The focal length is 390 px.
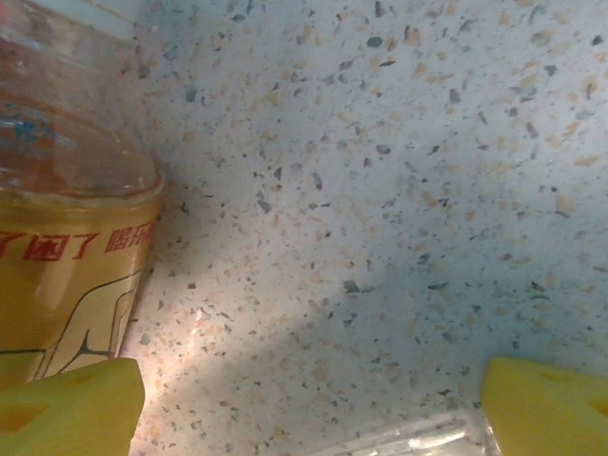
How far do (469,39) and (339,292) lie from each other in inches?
2.56

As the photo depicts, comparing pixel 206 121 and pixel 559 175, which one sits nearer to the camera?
pixel 559 175

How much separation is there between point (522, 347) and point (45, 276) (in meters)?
0.100

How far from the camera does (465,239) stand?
0.088 m

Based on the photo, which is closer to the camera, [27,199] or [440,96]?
[27,199]

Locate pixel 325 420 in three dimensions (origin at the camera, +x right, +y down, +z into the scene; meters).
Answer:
(0.006, 0.053, 0.107)

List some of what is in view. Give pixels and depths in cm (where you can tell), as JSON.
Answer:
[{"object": "amber bottle", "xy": [57, 220], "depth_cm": 6.9}, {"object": "clear green-labelled bottle", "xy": [416, 444]}]

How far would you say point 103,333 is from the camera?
0.308 feet

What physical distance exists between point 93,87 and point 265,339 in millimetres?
77

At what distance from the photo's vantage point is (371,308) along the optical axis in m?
0.098

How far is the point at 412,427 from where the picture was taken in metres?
0.098

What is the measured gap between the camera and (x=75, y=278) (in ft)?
0.252

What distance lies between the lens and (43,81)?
74 mm

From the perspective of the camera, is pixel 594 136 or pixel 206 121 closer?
pixel 594 136

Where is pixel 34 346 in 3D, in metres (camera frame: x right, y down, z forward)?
(-0.054, 0.024, 0.077)

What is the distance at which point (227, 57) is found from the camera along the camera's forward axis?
0.336ft

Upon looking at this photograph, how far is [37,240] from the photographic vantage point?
6.9 centimetres

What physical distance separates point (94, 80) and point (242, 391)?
92 mm
